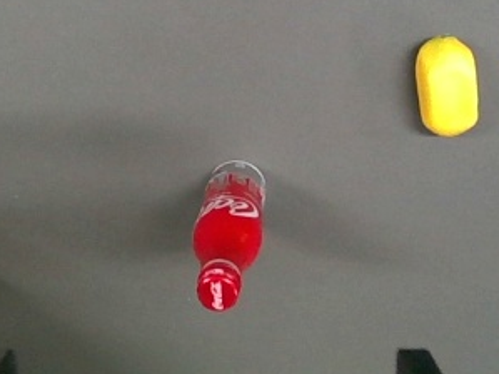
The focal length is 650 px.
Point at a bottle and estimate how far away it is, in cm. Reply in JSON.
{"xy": [229, 216], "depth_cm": 46.8}
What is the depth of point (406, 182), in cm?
57.2
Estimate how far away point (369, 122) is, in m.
0.558
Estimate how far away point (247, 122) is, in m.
0.564
